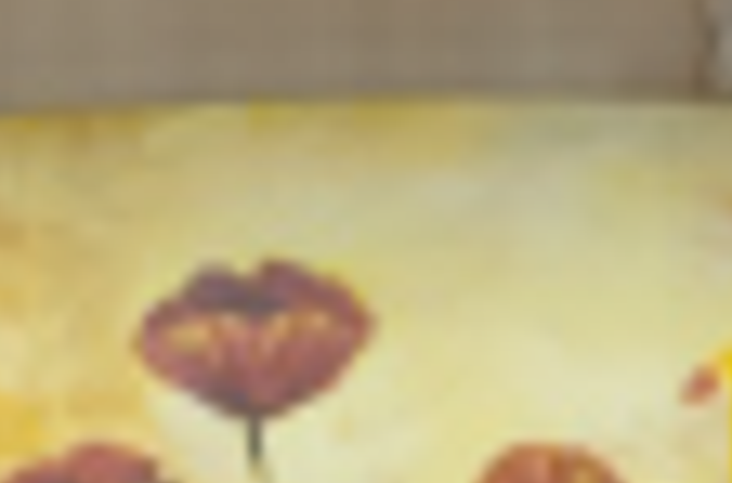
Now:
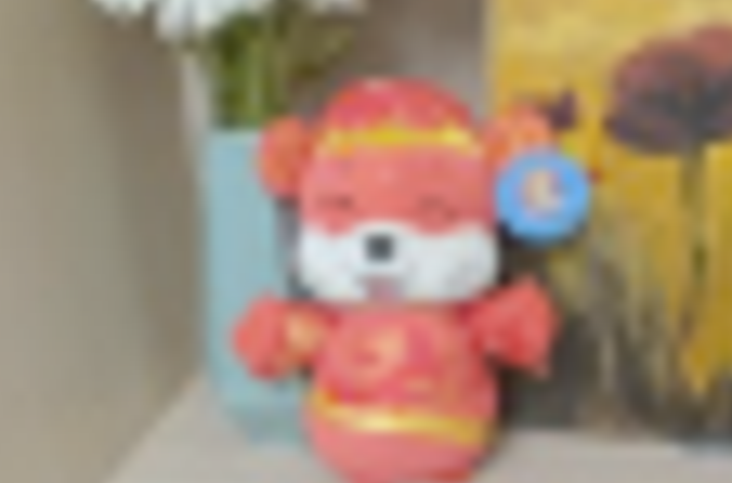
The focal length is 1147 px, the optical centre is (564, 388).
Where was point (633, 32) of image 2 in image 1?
[8, 456]
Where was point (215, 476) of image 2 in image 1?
out of view
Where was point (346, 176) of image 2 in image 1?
out of view
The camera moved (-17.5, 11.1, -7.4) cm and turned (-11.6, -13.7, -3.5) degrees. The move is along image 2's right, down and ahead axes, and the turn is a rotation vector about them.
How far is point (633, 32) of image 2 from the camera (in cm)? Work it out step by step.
Match in image 1: (8, 456)
Lens distortion: too large to triangulate
Depth: about 61.7 cm
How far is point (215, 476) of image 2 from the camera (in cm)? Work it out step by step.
Match in image 1: out of view, so can't triangulate
Depth: about 68.7 cm
